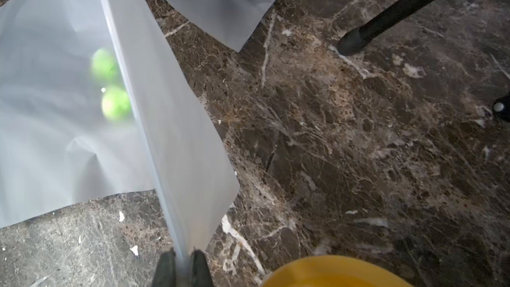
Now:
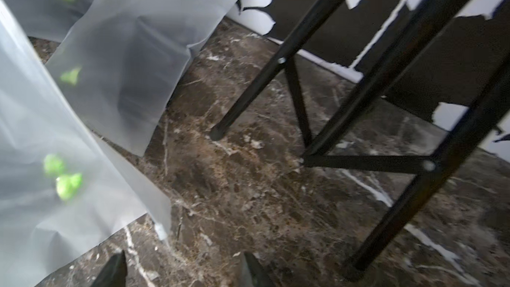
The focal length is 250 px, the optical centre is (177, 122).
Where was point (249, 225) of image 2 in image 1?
[379, 179]
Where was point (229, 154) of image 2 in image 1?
[363, 77]
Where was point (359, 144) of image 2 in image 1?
out of view
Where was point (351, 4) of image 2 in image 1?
out of view
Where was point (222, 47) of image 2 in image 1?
out of view
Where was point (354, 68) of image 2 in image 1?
out of view
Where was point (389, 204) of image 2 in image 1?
out of view
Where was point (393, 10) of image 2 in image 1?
out of view
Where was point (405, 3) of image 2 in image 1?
out of view
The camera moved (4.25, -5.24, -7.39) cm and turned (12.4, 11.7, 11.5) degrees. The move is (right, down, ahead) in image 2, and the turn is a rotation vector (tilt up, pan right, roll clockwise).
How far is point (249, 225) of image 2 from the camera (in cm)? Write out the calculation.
Match in image 1: (379, 179)
Lens distortion: small, but non-square pixels can throw off triangulation
Estimated depth ≈ 28.6 cm
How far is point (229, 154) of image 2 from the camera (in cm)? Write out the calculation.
Match in image 1: (363, 77)
Lens distortion: small
Corrected for the turn = (363, 77) rotated by (-12.4, -11.7, -11.5) degrees = (284, 107)
Parallax in x = 284 − 229 = 55 px
Pixels from centre = 284 − 177 = 107 px
Depth = (focal length × move right − pixels from centre × move ahead) / parallax = (250 × 4.25 − 107 × (-7.39)) / 55 = (1062.5 − (-790.73)) / 55 = 1853.23 / 55 = 33.7 cm
